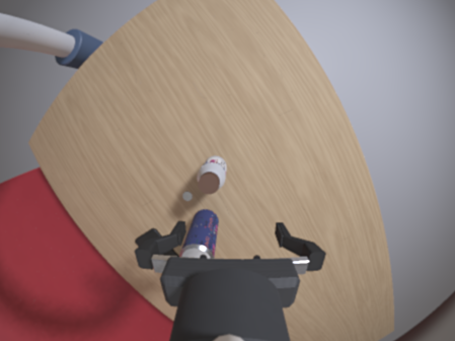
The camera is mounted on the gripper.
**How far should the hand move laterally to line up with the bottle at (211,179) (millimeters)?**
left: 27

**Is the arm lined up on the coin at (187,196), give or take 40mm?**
No.

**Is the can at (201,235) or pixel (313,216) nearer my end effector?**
can at (201,235)

